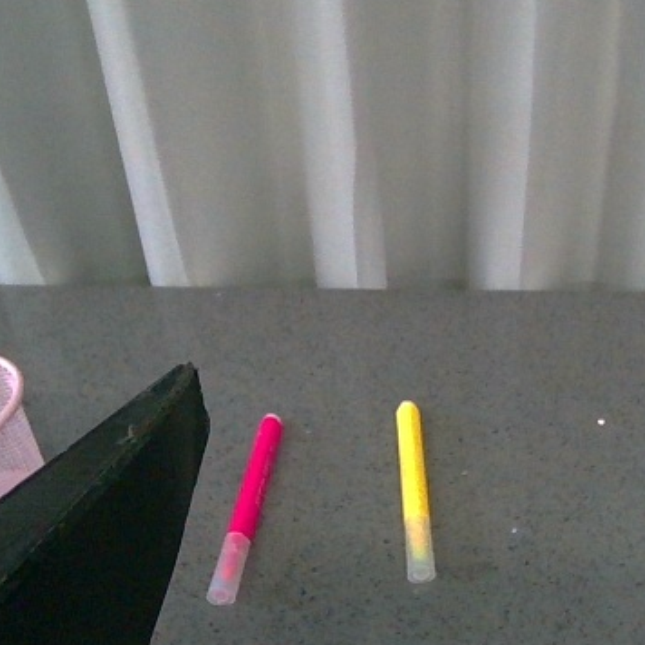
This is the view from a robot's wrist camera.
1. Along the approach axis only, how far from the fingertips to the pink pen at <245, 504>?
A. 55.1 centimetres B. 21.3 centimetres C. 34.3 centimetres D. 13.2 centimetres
B. 21.3 centimetres
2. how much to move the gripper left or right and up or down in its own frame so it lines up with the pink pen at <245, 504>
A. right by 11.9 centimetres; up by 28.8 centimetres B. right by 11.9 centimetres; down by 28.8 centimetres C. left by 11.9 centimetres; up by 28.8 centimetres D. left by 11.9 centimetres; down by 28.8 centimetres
D. left by 11.9 centimetres; down by 28.8 centimetres
